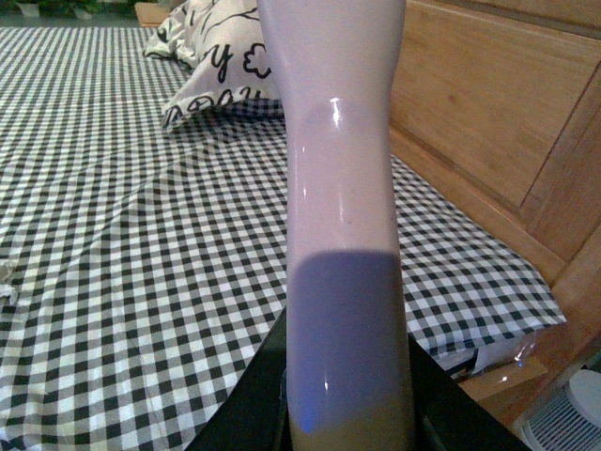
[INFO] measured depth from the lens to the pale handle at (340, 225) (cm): 7.3
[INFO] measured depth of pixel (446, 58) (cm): 56.5
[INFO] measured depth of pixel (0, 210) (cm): 46.3
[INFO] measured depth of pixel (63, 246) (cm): 42.1
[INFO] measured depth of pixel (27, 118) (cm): 67.2
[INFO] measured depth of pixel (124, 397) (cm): 29.4
